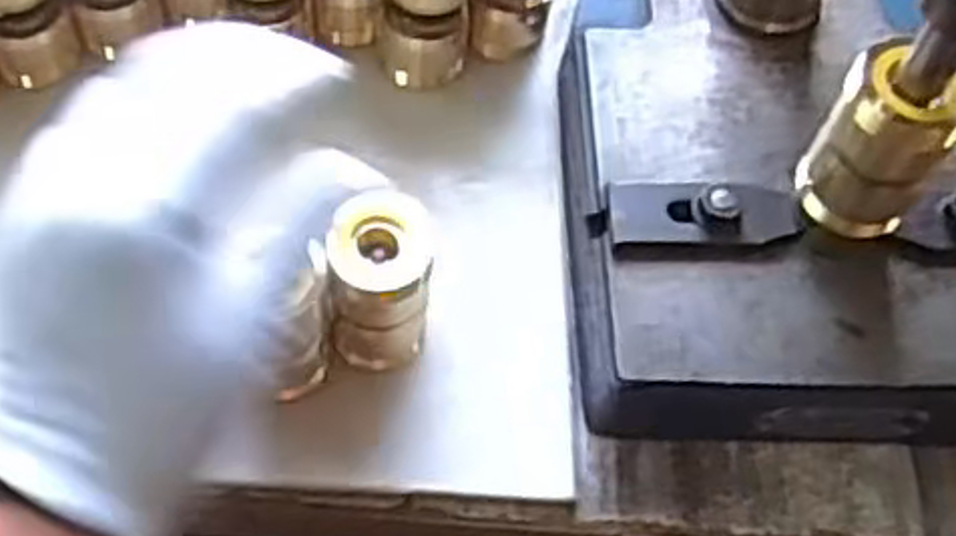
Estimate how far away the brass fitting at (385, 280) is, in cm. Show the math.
Endpoints: (378, 188), (378, 371)
Actual size ≈ 7.2 cm
Size in pixels = 371 - 188 = 183 px
Focal length ≈ 1250 px
Depth = focal length · actual size / size in pixels = 1250 · 7.2 / 183 = 49.2 cm
